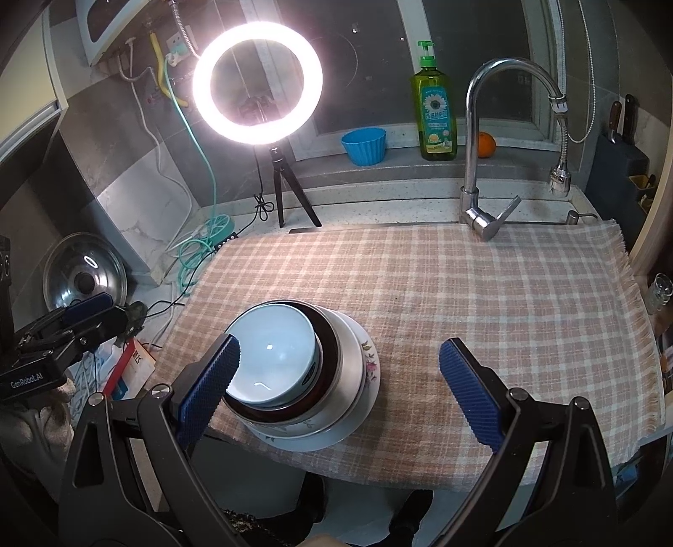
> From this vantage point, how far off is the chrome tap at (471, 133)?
Approx. 0.326 m
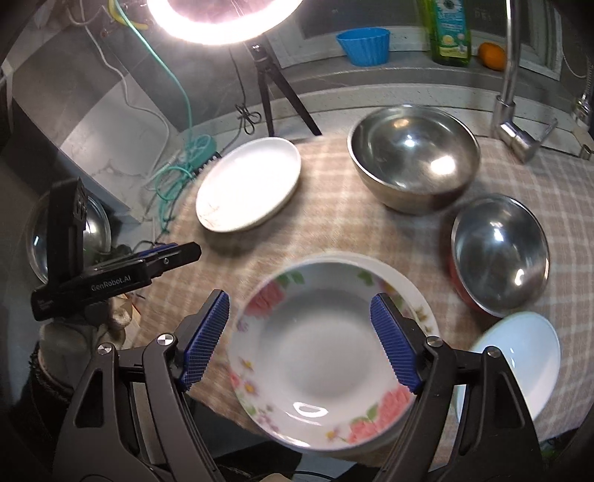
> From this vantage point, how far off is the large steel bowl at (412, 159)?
Approx. 0.238 m
